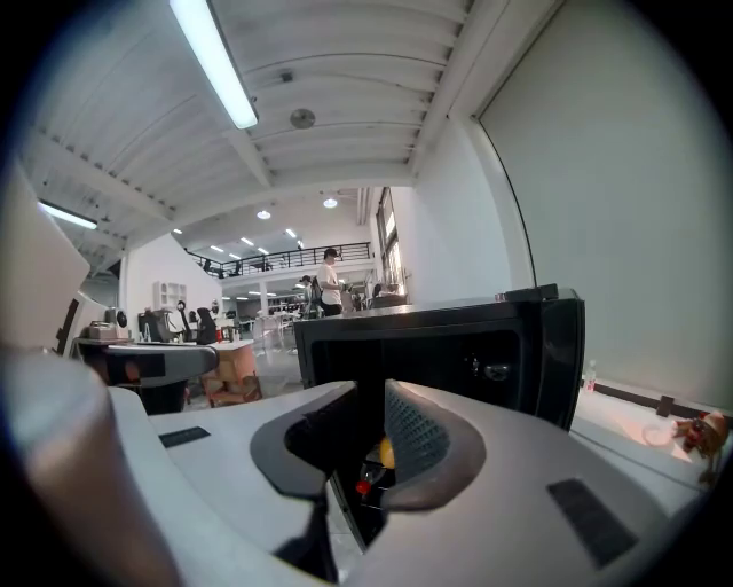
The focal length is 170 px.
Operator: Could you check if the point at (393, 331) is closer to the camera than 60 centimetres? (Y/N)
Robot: Y
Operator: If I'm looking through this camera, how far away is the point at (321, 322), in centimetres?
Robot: The point at (321, 322) has a depth from the camera of 29.1 centimetres.
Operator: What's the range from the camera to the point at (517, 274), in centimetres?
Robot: Seen from the camera, the point at (517, 274) lies at a depth of 98.5 centimetres.
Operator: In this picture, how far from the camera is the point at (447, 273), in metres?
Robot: The z-distance from the camera to the point at (447, 273) is 1.876 metres.
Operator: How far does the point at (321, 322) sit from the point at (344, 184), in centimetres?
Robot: Going straight from the point at (344, 184) to the point at (321, 322) covers 247.7 centimetres.
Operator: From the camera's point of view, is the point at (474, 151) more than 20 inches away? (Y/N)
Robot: Y
